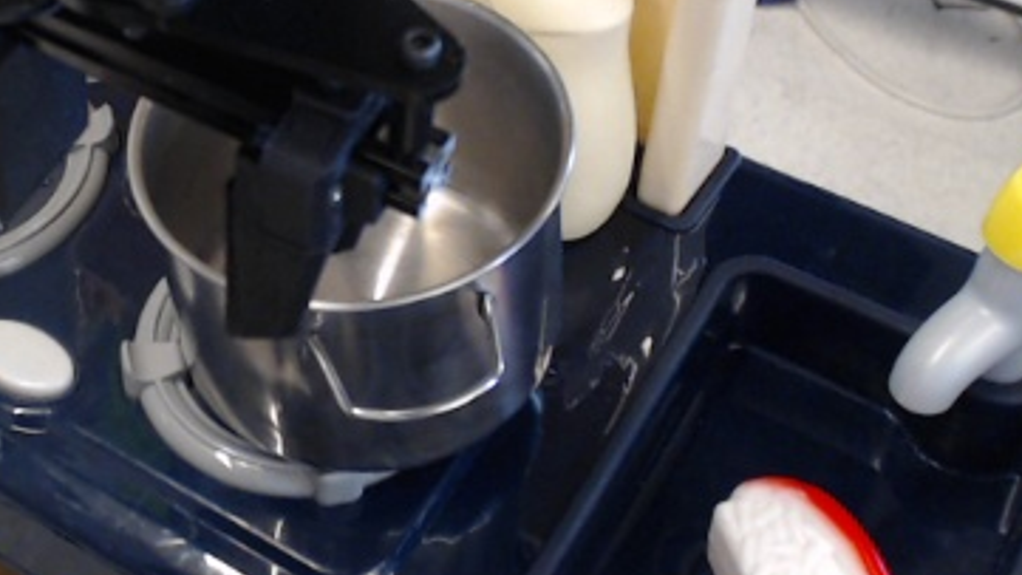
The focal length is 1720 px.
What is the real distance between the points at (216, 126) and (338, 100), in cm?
2.5
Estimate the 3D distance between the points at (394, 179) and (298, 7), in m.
0.028
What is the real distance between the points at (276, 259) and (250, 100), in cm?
2.4
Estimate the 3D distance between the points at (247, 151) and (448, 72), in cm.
3.2
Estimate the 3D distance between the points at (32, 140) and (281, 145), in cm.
7.3
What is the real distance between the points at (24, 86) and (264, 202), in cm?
6.0
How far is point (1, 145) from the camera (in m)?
0.285
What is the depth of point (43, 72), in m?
0.289
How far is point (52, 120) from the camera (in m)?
0.299
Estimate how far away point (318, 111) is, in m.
0.239
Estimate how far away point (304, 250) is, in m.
0.247
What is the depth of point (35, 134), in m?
0.295
